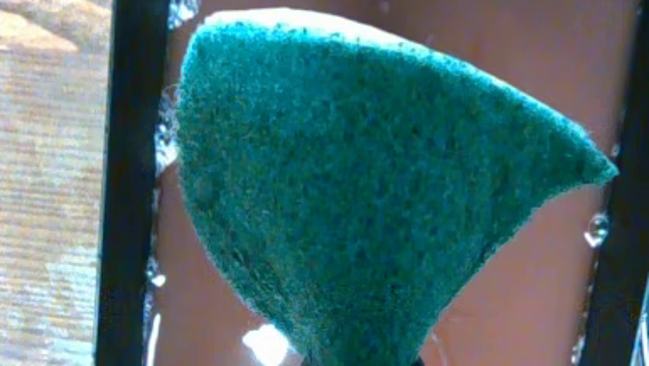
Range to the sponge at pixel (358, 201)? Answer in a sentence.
The camera is separated from the sponge at pixel (358, 201) by 7.7 centimetres.

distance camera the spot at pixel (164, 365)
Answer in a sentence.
Measured from the camera, the spot at pixel (164, 365) is 23.1 centimetres away.

